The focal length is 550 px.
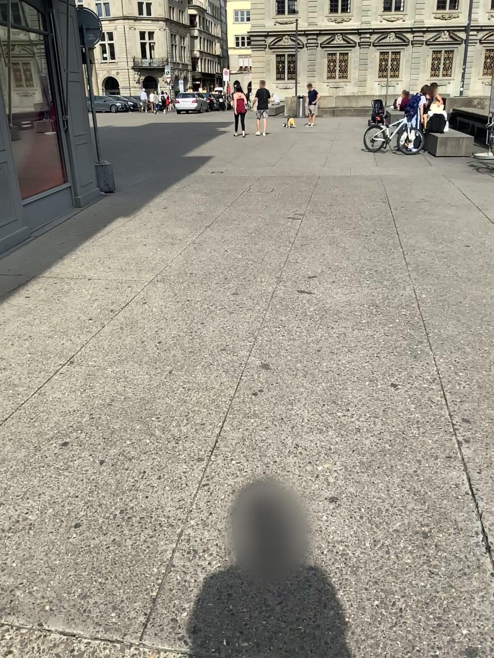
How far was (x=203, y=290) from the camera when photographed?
4.64 m

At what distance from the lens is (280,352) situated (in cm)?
356

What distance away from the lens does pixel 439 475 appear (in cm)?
238

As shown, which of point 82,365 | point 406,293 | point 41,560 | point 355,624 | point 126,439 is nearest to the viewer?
point 355,624

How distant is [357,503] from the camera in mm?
2238

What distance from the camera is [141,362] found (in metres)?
3.48

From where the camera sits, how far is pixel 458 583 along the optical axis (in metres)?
1.87

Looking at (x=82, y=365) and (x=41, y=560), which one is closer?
(x=41, y=560)

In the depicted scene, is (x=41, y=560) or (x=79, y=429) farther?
(x=79, y=429)

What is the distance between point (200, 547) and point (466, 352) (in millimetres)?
2254

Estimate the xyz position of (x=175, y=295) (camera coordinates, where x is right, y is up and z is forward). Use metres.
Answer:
(-0.59, 0.22, 4.57)

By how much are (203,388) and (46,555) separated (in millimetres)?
1325

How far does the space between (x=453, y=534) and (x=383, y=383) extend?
46.2 inches

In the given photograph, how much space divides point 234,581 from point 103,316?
2725 mm

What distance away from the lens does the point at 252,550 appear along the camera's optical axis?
2.02m

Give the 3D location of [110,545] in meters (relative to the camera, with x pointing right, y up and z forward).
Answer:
(-0.51, -0.84, 2.06)

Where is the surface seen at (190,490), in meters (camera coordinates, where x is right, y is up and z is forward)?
(-0.24, -0.72, 2.34)

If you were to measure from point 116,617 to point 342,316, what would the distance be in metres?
2.75

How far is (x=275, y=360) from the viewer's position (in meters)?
3.46

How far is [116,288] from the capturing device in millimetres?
4770

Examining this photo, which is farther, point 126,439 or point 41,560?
point 126,439

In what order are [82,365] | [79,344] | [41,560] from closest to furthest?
[41,560] < [82,365] < [79,344]

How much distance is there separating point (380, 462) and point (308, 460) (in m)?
0.32
